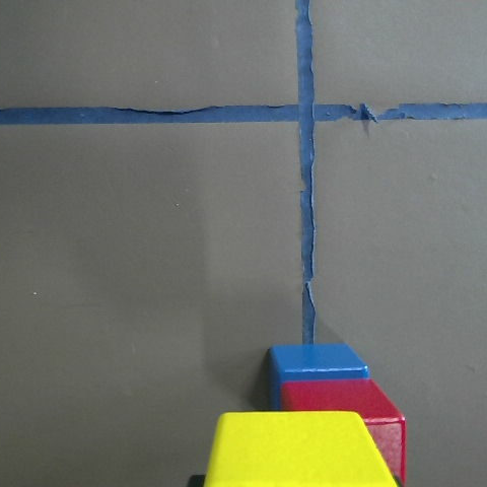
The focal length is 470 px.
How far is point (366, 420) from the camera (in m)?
0.210
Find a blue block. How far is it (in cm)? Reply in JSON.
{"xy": [327, 360], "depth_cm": 26.3}
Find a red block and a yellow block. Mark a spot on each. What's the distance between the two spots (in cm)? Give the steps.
Red block: pixel (360, 396), depth ≈ 23.2 cm
Yellow block: pixel (314, 448), depth ≈ 14.1 cm
Offset across the image ≈ 3.6 cm
Depth offset = 23.2 - 14.1 = 9.1 cm
Straight-line distance = √(offset across the image² + depth offset²) = √(3.6² + 9.1²) = 9.8 cm
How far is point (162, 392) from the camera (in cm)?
29.4
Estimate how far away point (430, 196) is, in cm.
29.9
